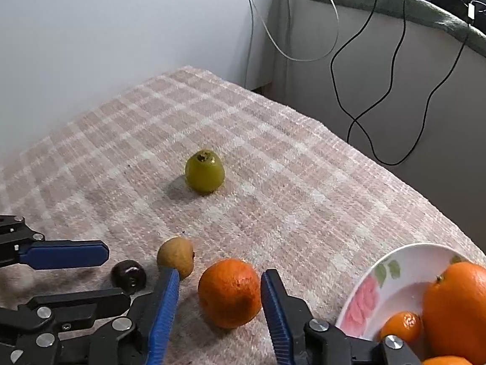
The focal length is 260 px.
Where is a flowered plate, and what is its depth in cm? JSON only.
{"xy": [367, 302], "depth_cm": 12.8}
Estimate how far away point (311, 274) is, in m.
0.17
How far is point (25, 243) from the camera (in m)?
0.13
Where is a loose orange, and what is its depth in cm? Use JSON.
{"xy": [230, 293], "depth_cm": 13.0}
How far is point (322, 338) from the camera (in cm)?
7.0
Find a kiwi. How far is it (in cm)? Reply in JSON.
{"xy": [176, 257], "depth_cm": 15.8}
